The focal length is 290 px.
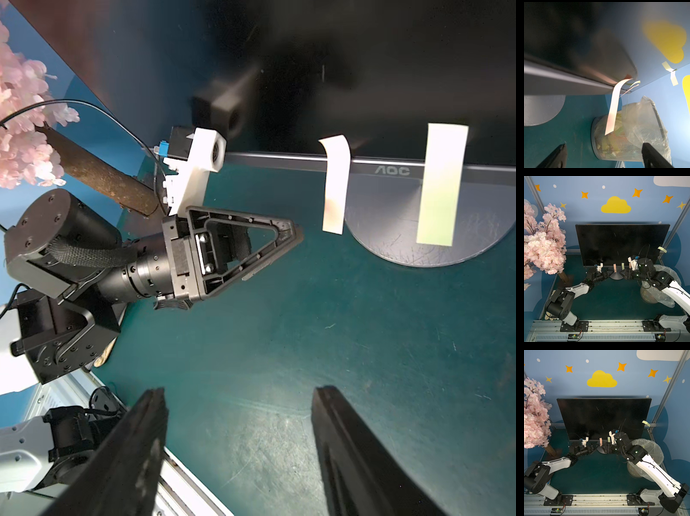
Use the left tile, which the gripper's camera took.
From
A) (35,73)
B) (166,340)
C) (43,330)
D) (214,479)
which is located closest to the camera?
(43,330)

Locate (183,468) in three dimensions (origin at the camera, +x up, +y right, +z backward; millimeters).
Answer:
(-299, -116, -447)

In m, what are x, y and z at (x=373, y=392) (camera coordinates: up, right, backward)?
(-0.149, 0.136, -0.367)

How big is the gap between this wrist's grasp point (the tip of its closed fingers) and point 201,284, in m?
0.135

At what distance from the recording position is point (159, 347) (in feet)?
1.743

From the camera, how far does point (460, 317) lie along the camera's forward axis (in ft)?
1.145

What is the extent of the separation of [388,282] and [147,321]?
43.3 cm

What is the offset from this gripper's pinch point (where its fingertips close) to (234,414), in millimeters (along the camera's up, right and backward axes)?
(-168, -28, -339)

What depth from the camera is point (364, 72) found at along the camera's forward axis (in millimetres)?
169

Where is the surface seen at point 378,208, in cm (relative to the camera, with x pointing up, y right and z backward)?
(6.4, 16.3, -41.1)

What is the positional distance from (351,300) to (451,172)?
0.238 meters

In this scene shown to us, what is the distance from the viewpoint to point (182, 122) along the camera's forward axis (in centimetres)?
28.4

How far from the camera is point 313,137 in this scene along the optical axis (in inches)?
9.11

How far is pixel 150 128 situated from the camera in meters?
0.322

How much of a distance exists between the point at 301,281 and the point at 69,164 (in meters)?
0.414

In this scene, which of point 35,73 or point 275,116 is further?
point 35,73

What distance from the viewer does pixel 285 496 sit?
380 millimetres

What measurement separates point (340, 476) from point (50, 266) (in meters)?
0.238

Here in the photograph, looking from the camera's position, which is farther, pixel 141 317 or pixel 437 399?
pixel 141 317

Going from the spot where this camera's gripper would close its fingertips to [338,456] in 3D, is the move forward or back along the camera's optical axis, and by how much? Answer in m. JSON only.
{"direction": "back", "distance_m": 0.021}

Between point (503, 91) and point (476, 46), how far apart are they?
28 mm

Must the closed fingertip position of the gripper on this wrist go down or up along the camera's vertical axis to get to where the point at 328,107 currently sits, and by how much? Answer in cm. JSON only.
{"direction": "up", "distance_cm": 14.4}

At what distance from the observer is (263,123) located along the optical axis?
0.240m

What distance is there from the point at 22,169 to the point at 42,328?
266 mm

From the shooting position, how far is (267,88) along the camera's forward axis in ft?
0.680

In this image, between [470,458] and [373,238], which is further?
[373,238]

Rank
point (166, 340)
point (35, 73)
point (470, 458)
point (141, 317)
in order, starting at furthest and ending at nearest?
1. point (141, 317)
2. point (166, 340)
3. point (35, 73)
4. point (470, 458)
